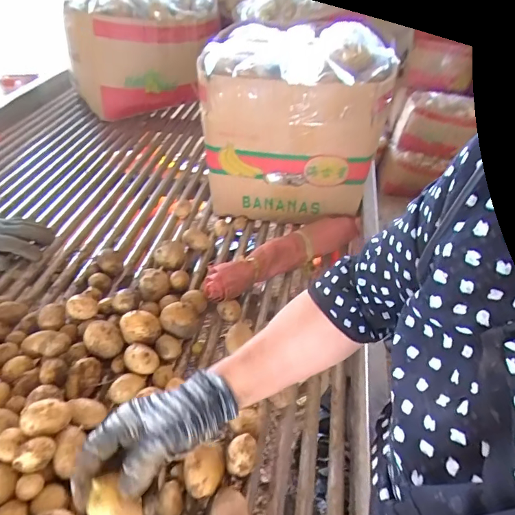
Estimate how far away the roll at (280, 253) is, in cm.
65.4
